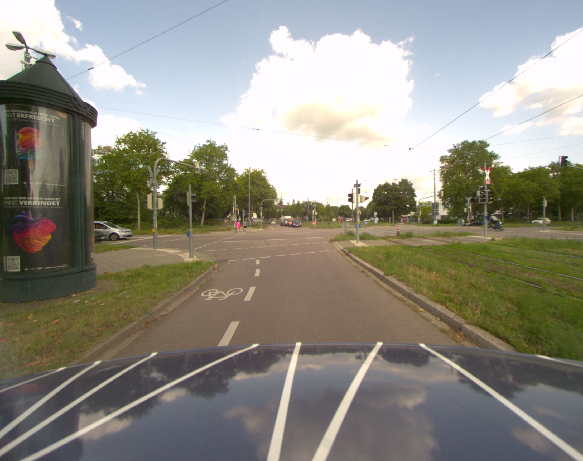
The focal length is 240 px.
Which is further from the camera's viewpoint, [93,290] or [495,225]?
[495,225]

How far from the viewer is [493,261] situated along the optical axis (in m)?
8.60

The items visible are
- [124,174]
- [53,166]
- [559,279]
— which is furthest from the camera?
[124,174]

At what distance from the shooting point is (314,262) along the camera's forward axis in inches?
364

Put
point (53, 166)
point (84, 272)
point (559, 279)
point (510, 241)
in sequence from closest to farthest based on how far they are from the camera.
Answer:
point (53, 166), point (84, 272), point (559, 279), point (510, 241)

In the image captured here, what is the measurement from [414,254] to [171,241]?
17903 mm

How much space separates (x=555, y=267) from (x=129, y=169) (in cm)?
4096

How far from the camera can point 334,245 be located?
46.7ft

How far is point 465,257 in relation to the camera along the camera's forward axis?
9.28 metres

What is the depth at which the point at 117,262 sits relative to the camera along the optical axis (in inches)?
421

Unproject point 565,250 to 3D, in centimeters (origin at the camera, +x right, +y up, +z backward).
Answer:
(1169, -85, -987)

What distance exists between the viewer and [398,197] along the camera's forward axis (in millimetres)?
66201

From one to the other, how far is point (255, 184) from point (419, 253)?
5502cm

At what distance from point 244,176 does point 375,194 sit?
3903 cm

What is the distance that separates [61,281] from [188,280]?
2.52 meters

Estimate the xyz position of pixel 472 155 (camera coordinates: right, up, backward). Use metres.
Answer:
(38.28, 15.73, -48.99)

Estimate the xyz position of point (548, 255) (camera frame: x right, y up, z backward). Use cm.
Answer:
(1065, -101, -962)

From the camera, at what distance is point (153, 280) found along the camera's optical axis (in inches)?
268

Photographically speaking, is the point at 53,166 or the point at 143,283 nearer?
the point at 53,166

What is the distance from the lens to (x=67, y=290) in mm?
5383

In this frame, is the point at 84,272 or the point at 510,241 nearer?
the point at 84,272

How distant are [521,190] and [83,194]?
73457 mm

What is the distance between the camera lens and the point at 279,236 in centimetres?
2181
